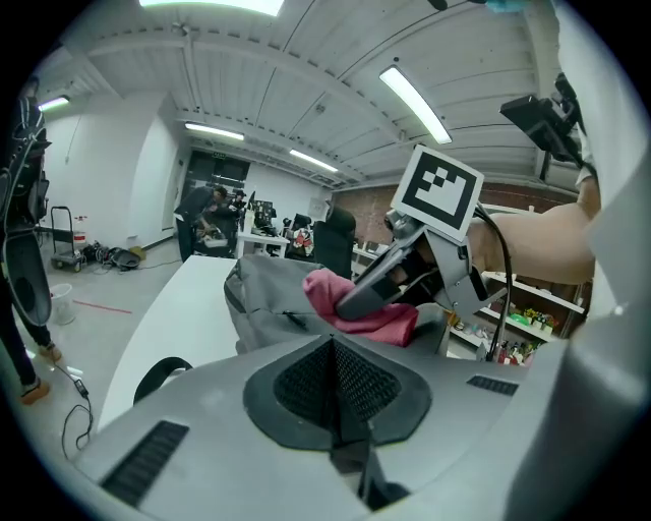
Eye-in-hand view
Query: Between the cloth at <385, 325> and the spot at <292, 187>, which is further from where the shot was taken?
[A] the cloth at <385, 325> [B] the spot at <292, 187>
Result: B
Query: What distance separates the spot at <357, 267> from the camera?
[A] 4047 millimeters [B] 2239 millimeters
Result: A
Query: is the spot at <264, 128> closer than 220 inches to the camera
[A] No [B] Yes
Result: B
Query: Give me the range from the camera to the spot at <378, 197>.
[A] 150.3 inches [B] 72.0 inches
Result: A
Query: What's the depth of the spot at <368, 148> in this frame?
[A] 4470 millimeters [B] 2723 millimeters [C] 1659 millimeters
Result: B
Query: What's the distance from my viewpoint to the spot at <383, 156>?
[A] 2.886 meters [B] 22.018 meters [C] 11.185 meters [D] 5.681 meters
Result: A
